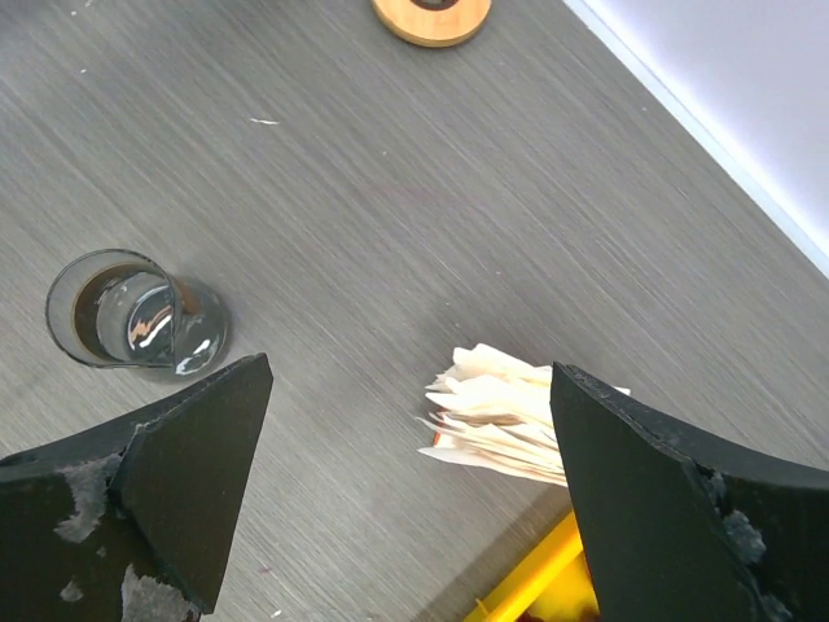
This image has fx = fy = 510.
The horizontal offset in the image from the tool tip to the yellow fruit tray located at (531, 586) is 3.5 in right.
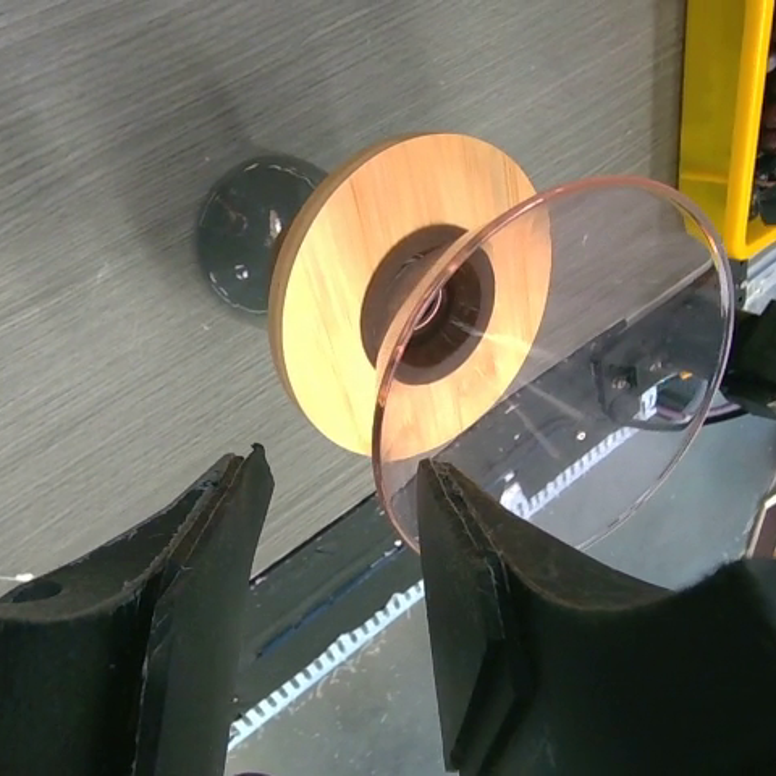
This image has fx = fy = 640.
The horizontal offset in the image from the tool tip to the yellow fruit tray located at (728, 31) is 9.9 in right.
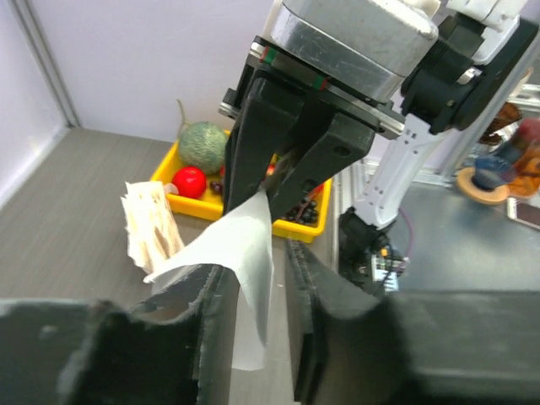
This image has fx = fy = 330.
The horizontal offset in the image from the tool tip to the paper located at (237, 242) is 0.4 in left.
